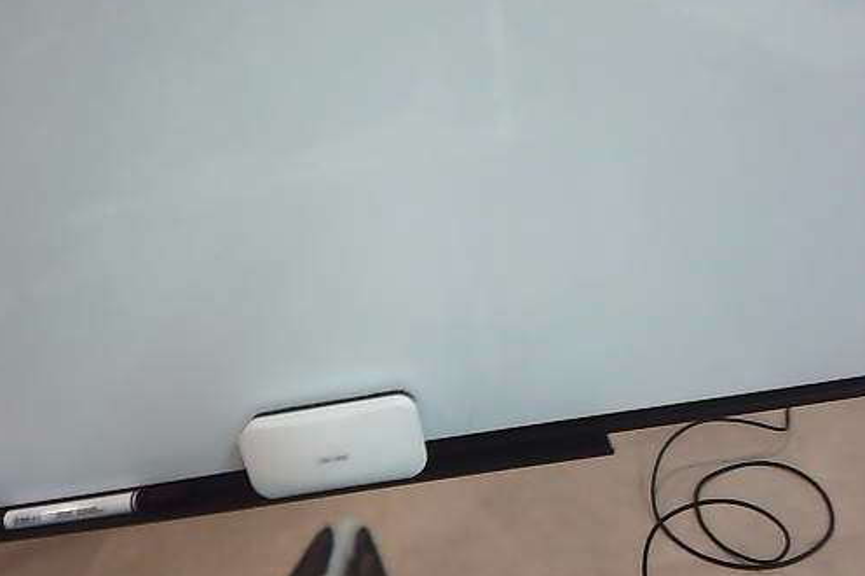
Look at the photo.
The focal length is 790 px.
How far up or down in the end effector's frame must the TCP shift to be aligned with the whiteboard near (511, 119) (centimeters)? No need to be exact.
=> Down: 12 centimeters.
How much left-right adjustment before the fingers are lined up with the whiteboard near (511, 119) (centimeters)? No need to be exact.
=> Right: 6 centimeters.
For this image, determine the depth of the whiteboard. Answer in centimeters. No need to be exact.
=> About 50 centimeters.
